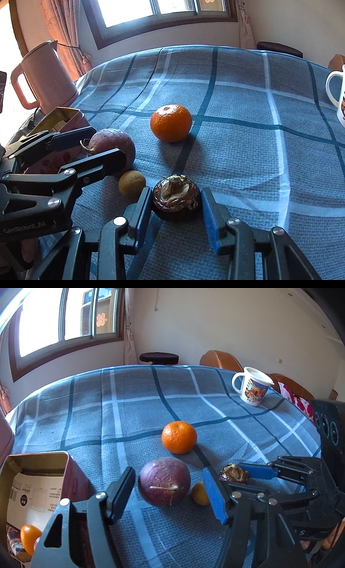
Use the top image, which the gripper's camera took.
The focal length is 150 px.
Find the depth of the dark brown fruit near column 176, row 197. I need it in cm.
10.2
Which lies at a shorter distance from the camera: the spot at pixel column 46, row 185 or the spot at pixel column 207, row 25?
spot at pixel column 46, row 185
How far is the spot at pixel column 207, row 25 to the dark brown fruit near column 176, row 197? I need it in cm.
188.2
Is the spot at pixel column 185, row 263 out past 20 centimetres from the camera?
no
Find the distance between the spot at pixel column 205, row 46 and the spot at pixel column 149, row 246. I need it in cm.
35.9
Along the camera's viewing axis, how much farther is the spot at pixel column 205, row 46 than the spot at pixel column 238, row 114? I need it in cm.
9.8
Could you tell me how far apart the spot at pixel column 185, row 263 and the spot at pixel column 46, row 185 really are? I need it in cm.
11.0
